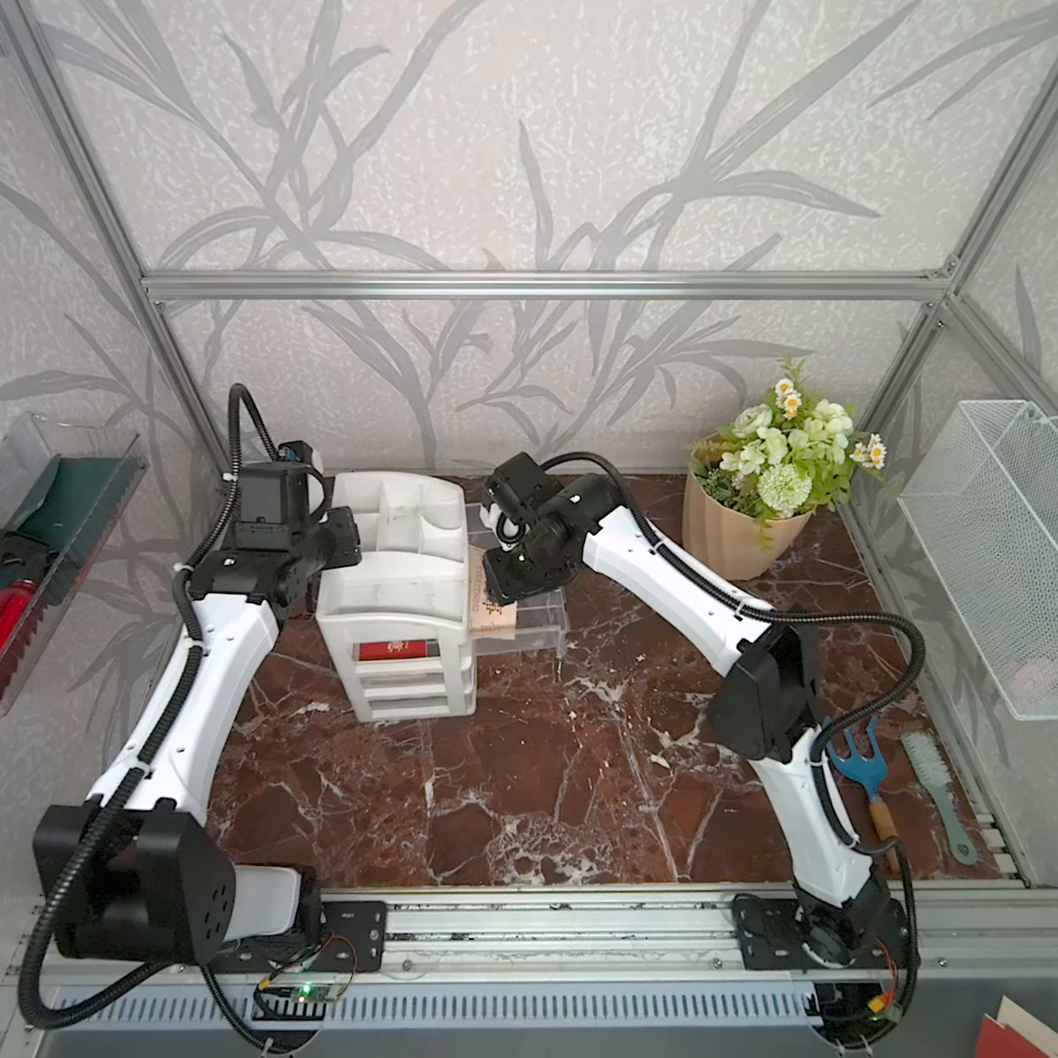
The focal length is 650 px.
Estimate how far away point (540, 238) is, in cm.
93.6
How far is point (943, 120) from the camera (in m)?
0.815
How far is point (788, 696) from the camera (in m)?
0.581
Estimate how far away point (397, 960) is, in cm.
73.7
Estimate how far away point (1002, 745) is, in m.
0.894
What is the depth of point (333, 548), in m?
0.733
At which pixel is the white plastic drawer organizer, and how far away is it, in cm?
(396, 620), 74.2 cm
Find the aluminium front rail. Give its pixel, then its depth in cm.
(1031, 936), 76.4 cm
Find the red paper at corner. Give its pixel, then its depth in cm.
(997, 1039), 68.7 cm
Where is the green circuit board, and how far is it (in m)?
(307, 991), 0.721 m
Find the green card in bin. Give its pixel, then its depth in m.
(65, 512), 0.749 m
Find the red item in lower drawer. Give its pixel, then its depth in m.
(382, 650), 0.905 m
